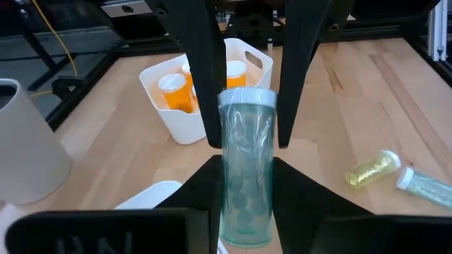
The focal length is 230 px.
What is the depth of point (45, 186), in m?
0.326
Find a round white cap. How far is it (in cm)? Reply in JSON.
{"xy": [173, 81], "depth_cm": 38.0}
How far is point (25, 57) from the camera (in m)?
2.834
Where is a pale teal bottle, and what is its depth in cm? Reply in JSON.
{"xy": [247, 102], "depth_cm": 9.2}
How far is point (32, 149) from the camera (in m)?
0.293
